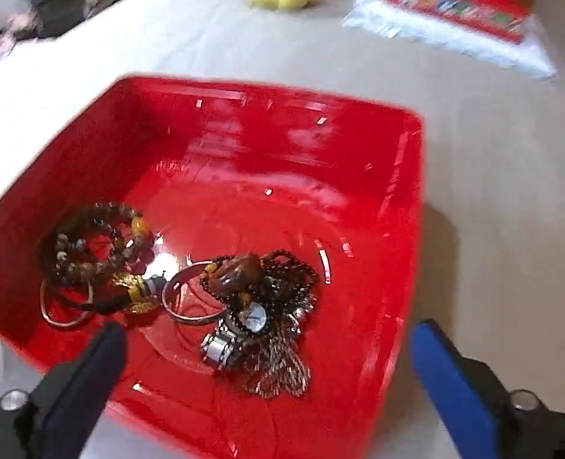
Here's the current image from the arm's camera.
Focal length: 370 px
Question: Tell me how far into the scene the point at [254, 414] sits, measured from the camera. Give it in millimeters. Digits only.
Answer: 177

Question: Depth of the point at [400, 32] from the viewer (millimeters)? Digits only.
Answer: 478

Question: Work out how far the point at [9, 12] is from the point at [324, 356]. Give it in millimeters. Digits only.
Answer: 3147

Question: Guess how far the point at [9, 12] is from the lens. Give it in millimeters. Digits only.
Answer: 1845

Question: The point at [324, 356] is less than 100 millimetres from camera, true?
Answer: No

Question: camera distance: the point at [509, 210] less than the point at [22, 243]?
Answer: No

